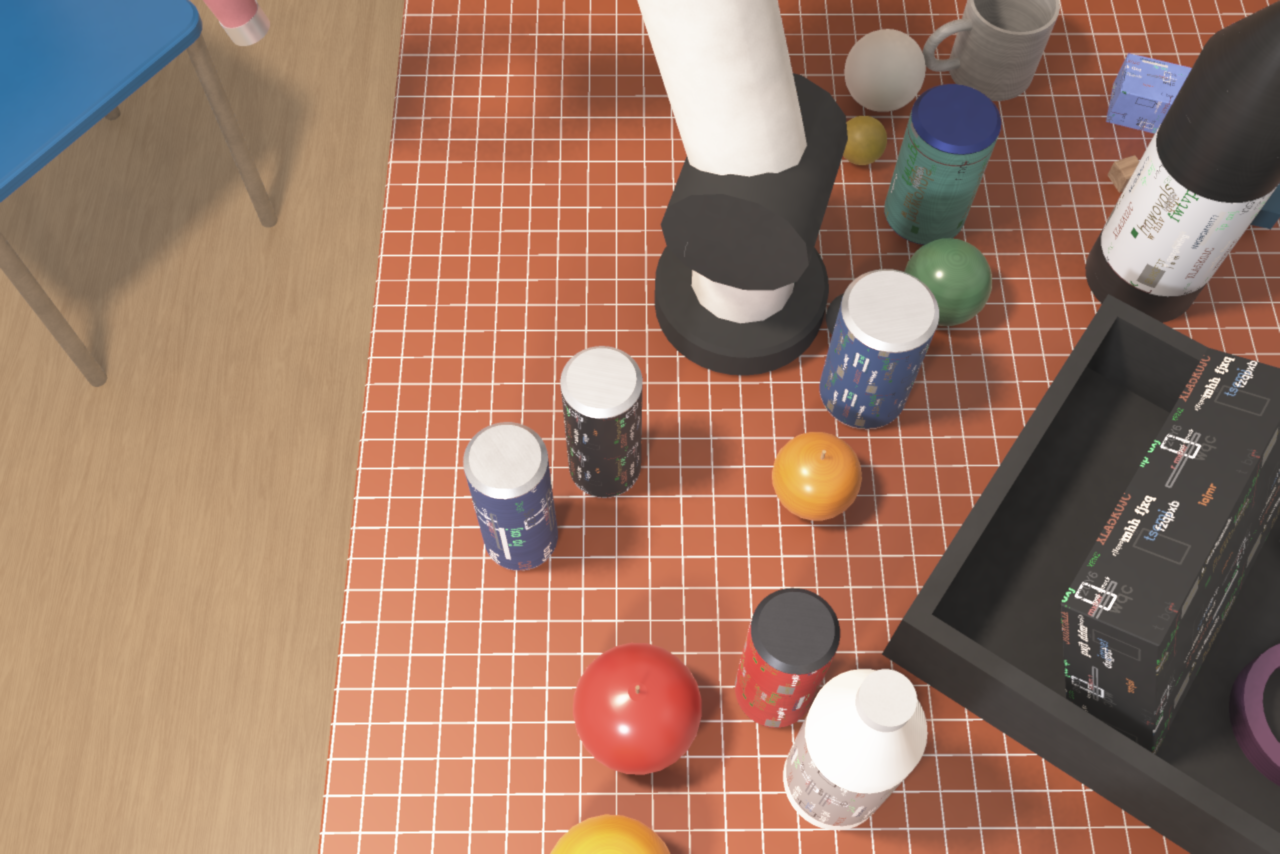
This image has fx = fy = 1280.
depth to the bottle at [854, 747] (millimeters) ... 690
the ball at [953, 278] z distance from camera (millimeters) ... 947
the cube at [1123, 172] camera distance (millimeters) ... 1047
the surface at [803, 454]-the mug at [994, 48] closer to camera ... surface at [803, 454]
larger camera distance the surface at [986, 7] or the surface at [499, 796] ... surface at [986, 7]
nearest to cam (the surface at [844, 622]|the surface at [130, 153]) ... surface at [844, 622]
